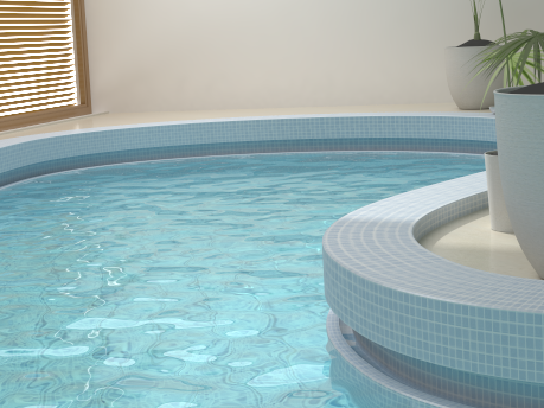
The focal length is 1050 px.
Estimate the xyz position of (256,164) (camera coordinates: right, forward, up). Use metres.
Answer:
(-0.14, 9.27, 0.35)

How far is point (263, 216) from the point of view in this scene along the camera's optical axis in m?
6.62

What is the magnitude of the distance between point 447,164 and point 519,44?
4.60 metres

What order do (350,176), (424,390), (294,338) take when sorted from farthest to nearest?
(350,176), (294,338), (424,390)

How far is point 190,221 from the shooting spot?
21.6 feet

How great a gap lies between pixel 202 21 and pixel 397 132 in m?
3.85

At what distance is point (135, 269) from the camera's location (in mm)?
5278

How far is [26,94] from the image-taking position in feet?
39.4

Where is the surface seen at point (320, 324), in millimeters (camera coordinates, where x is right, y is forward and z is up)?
(190, 4141, -468)

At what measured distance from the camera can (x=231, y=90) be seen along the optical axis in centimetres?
1256

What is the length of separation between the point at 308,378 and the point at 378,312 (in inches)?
13.7

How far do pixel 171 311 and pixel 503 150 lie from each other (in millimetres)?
1648

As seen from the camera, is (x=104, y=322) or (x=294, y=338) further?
(x=104, y=322)

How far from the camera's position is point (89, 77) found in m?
13.0

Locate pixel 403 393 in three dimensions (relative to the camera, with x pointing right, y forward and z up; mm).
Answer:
(409, 3309, -585)

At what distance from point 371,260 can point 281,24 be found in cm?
889

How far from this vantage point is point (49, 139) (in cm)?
921

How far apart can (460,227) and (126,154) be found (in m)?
5.75

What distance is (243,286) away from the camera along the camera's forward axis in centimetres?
482

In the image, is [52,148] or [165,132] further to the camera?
[165,132]

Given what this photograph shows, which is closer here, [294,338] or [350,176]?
[294,338]

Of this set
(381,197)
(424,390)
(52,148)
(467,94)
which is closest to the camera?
(424,390)

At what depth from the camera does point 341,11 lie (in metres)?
12.0
